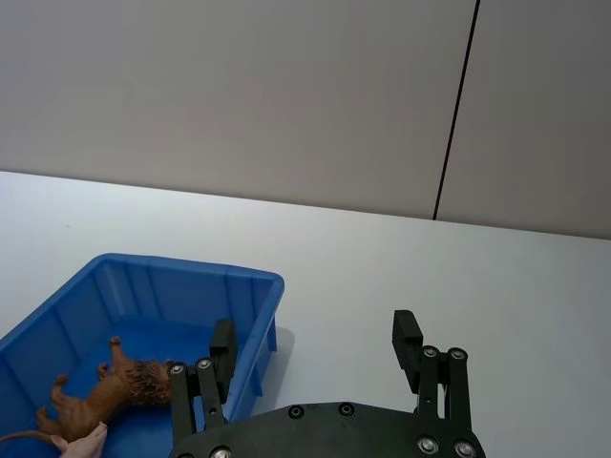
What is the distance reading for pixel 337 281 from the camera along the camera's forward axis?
16.70 inches

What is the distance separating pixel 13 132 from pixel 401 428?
2.524 ft

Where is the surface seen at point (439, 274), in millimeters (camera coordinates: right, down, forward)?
(157, 52, 435)

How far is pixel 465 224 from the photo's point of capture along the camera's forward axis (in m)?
0.523

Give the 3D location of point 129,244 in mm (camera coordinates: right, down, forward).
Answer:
(-226, 20, 483)

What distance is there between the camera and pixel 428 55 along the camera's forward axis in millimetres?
439

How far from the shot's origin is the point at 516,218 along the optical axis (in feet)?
1.681

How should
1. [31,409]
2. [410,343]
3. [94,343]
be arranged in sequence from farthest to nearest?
1. [94,343]
2. [31,409]
3. [410,343]

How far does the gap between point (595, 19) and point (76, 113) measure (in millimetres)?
685

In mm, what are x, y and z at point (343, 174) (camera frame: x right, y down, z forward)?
(56, -79, 540)

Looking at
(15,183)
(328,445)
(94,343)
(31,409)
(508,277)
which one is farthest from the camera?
(15,183)

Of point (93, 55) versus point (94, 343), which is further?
point (93, 55)

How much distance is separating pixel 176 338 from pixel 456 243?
0.353 metres

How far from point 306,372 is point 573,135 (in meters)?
0.411

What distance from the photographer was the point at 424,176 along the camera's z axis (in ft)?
1.681

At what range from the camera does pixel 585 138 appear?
1.442ft

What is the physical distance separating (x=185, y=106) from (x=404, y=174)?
325 mm

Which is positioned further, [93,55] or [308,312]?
[93,55]

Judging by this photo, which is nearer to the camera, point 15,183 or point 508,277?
point 508,277

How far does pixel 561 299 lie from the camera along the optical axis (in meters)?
0.399

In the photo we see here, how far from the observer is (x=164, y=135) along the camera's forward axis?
0.571m

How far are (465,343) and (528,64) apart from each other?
31.6 cm

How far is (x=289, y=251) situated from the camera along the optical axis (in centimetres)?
47.4
